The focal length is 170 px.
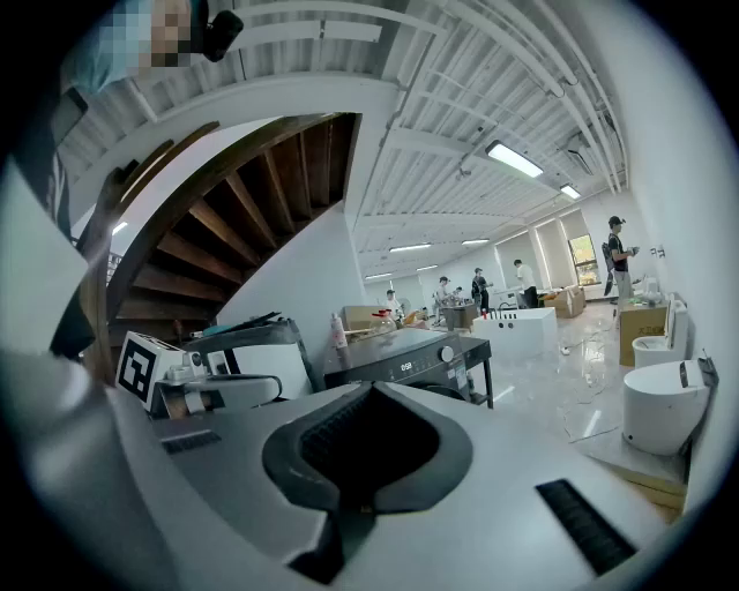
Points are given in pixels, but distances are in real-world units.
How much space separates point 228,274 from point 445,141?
8.577 feet

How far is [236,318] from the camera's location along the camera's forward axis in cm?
164.9

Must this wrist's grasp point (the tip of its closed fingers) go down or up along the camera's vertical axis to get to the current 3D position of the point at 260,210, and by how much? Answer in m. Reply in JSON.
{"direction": "up", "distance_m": 0.851}

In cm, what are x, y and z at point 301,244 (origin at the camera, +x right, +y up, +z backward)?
(-85.2, 64.4, -197.4)

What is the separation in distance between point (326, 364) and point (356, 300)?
145.3 cm

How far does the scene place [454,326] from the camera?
15.200ft

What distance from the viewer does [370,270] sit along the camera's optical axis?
5.492 m

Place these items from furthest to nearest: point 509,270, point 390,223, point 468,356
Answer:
1. point 509,270
2. point 390,223
3. point 468,356

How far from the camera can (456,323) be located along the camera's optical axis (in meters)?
4.565

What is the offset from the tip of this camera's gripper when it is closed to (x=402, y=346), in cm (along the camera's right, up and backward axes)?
(13.9, -16.6, -64.4)

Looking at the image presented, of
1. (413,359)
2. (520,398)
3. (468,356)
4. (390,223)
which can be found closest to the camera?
(413,359)

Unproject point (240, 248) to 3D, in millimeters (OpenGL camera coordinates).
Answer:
(-1213, 449, -1354)

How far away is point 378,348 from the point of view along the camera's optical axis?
838 mm

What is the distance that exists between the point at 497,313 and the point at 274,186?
388.3 cm

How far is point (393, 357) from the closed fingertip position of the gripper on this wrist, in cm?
56.9

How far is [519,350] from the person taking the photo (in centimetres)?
234.4

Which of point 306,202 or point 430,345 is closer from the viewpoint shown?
point 430,345

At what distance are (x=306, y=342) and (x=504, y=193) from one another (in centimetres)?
429.6

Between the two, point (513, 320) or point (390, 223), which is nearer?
point (513, 320)

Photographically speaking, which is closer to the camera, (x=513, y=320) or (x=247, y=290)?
(x=247, y=290)

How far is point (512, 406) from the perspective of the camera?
4.452ft

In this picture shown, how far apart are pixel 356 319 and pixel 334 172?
1692mm

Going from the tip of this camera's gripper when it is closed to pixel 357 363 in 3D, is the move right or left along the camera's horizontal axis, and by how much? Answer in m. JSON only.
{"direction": "left", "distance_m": 0.053}

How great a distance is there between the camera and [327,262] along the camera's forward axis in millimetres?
2079

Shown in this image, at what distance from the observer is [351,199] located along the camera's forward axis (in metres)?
1.993

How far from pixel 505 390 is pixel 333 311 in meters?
2.327

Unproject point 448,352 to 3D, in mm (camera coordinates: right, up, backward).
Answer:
(319, -232, -682)
